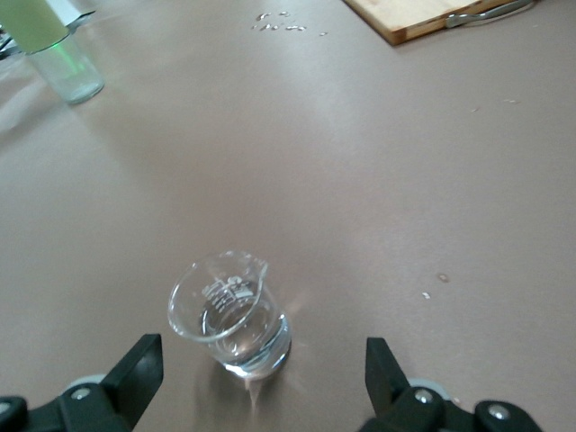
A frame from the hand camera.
- quick one: does the wooden cutting board @ [400, 20] move right or left to get to the cup @ [222, 308]?
- Left
- Down or up: in the picture, where is the cup @ [222, 308] compared with the wooden cutting board @ [400, 20]?
- Down
- Does the cup @ [222, 308] have to move farther from or closer to the camera to get to the wooden cutting board @ [400, 20]?
- Farther
